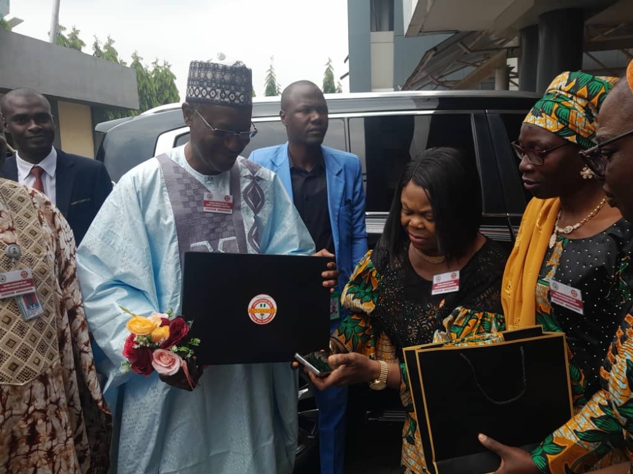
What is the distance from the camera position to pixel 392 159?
11.6 feet

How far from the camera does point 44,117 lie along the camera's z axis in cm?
311

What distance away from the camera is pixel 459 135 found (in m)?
3.48

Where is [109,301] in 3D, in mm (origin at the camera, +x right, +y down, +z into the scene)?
(-712, 221, 1753)

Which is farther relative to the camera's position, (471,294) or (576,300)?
(471,294)

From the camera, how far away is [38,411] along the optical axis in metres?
1.56

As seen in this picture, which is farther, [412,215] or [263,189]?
[263,189]

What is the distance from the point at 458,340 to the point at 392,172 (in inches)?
83.6

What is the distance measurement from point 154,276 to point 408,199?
95 cm

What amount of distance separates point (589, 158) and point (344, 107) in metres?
2.28

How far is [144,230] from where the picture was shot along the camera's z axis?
182 centimetres

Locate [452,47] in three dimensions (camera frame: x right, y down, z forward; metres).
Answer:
(2.40, -3.37, 9.01)

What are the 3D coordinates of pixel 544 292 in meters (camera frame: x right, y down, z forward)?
(0.70, 0.17, 1.58)

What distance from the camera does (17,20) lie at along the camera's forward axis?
65.8ft

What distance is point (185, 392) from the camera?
182 cm

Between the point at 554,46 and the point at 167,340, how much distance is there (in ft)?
21.0

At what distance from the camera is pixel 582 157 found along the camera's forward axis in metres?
1.58

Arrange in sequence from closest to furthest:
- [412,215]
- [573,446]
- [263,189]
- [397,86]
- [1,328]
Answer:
[573,446] → [1,328] → [412,215] → [263,189] → [397,86]

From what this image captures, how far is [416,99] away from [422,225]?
2023 mm

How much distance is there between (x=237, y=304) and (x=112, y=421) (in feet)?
2.35

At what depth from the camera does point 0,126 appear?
1.62 m

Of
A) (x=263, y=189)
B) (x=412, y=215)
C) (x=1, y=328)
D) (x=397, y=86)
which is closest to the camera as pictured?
(x=1, y=328)

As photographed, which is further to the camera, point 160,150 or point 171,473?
point 160,150
